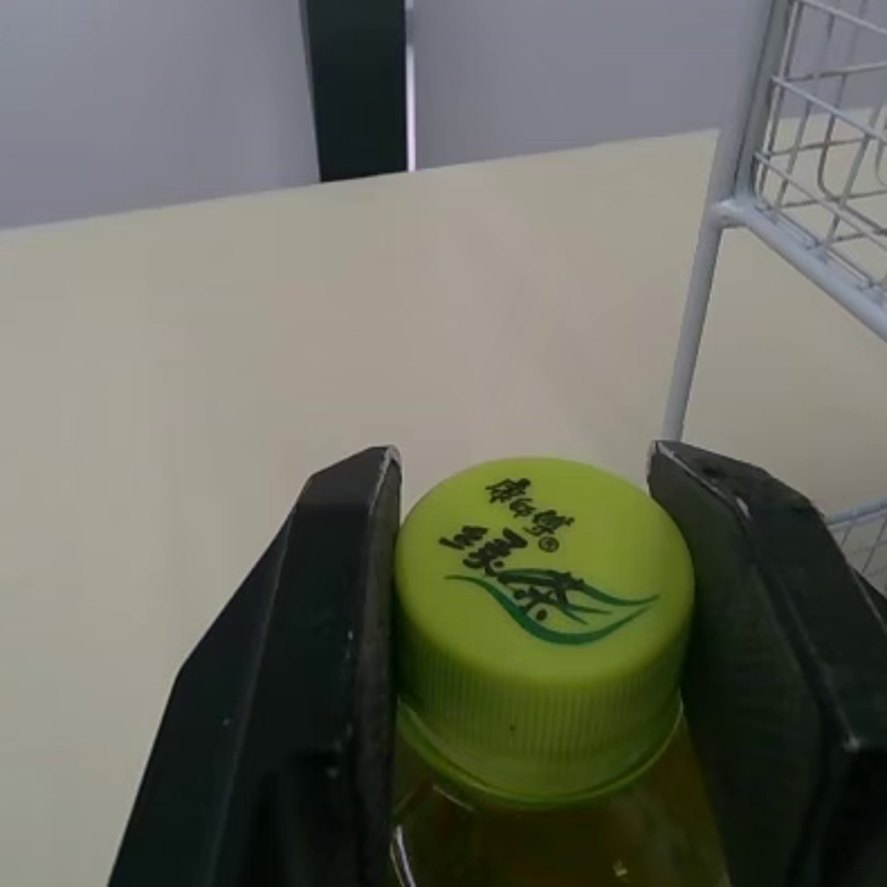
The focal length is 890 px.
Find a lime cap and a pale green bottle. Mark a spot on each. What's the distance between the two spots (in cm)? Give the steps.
Lime cap: at (542, 569), depth ~ 8.1 cm
Pale green bottle: at (551, 809), depth ~ 8.0 cm
Offset across the image ~ 2.2 cm
Depth offset = 8.1 - 8.0 = 0.1 cm
Straight-line distance = sqrt(offset across the image**2 + depth offset**2) = sqrt(2.2**2 + 0.1**2) = 2.2 cm
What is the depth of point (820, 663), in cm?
6.1
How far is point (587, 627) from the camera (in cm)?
7.6
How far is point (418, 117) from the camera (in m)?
0.66
